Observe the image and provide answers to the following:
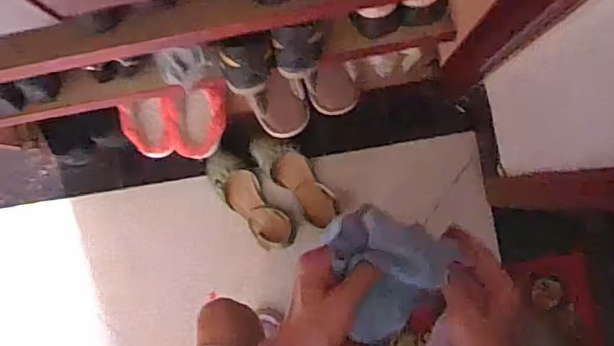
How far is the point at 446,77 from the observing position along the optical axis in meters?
1.141

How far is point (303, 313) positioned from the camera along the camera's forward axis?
0.463 metres

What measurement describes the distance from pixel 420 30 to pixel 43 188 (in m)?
0.876

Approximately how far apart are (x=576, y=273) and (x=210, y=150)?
2.568ft

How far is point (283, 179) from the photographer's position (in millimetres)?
1128

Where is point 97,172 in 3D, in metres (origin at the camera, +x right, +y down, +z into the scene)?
(-0.458, -0.002, 1.156)

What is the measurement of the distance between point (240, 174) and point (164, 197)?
0.299 m

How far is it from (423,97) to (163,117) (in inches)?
21.29

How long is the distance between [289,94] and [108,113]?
0.338 metres

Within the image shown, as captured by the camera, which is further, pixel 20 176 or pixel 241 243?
pixel 241 243

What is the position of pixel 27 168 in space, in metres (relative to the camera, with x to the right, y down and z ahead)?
(-0.619, -0.010, 1.161)

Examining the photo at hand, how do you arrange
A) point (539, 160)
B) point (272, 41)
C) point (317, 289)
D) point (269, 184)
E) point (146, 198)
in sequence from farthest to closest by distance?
1. point (146, 198)
2. point (269, 184)
3. point (539, 160)
4. point (272, 41)
5. point (317, 289)

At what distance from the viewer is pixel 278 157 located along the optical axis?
3.695 ft

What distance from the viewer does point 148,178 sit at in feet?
3.945

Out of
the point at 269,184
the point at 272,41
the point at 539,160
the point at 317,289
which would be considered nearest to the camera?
the point at 317,289

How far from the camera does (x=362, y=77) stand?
100.9 cm

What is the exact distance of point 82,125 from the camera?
0.981 m

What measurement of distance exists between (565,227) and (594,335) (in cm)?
23.7

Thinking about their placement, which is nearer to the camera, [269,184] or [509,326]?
[509,326]

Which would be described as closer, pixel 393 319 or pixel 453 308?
pixel 453 308

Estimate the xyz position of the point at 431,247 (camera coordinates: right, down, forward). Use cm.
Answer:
(11.1, 6.7, 50.4)

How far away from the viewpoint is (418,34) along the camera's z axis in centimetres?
87.5

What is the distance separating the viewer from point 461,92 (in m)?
1.141
